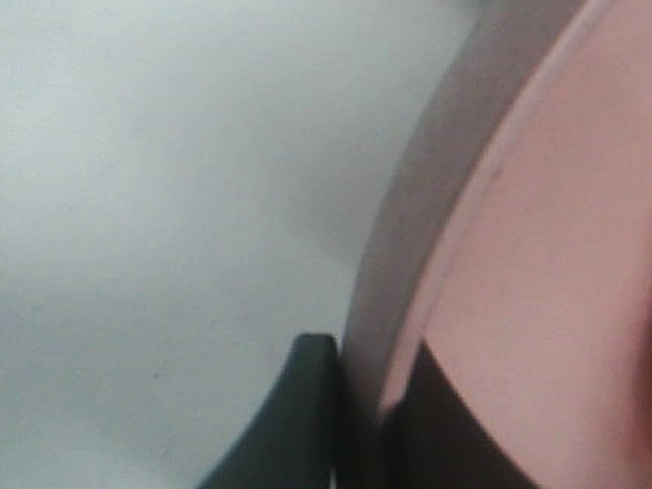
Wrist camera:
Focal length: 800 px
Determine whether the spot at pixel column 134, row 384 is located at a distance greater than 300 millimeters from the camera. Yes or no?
no
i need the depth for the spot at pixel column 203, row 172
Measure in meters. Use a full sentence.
The estimated depth of the spot at pixel column 203, row 172 from the camera is 0.221 meters.
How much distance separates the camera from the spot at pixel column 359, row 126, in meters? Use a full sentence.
The camera sees the spot at pixel column 359, row 126 at a depth of 0.240 meters.
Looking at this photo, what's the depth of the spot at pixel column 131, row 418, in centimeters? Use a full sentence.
The spot at pixel column 131, row 418 appears at a camera distance of 24.0 centimeters.
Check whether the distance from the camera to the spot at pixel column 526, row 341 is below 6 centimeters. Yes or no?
no
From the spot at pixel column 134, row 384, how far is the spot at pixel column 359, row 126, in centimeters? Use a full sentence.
The 3D distance between the spot at pixel column 134, row 384 and the spot at pixel column 359, row 126 comes to 10.0 centimeters.
